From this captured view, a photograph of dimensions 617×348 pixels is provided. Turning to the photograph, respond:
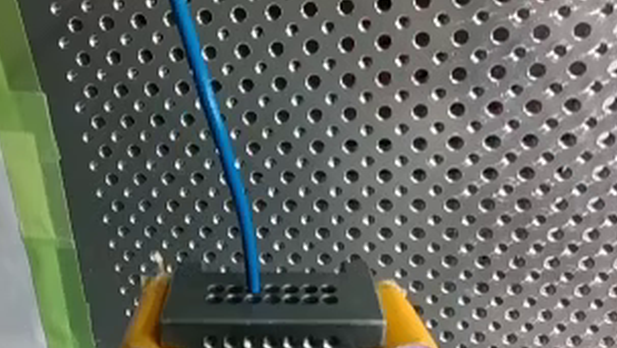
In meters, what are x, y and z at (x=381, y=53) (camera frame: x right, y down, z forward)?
(0.041, -0.067, 0.351)

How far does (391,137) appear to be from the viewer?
37.1cm

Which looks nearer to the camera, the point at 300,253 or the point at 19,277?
the point at 300,253

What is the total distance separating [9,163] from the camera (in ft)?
1.345

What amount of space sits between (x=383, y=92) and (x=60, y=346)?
0.326 metres

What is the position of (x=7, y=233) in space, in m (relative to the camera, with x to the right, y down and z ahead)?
(-0.222, 0.043, 0.437)

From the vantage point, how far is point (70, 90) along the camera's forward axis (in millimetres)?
382

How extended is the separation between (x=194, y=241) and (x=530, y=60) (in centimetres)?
23.6

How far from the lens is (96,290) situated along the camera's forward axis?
0.446 meters

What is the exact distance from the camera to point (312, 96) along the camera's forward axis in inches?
14.40

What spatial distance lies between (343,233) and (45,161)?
20.6 cm

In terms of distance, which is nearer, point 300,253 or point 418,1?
point 418,1

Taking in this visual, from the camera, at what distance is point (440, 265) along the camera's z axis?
1.322 ft

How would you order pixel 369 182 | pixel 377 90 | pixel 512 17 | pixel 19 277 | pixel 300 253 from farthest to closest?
pixel 19 277, pixel 300 253, pixel 369 182, pixel 377 90, pixel 512 17

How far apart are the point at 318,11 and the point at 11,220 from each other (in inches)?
10.50

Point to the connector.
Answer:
(271,324)

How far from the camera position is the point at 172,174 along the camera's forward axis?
1.304 ft

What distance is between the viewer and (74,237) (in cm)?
42.8
